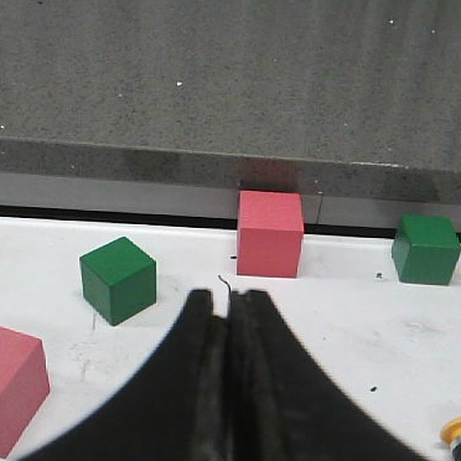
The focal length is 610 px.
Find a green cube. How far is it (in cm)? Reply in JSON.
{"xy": [117, 272], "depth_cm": 51.4}
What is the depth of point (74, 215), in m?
0.651
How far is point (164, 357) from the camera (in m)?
0.092
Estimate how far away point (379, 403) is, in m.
0.483
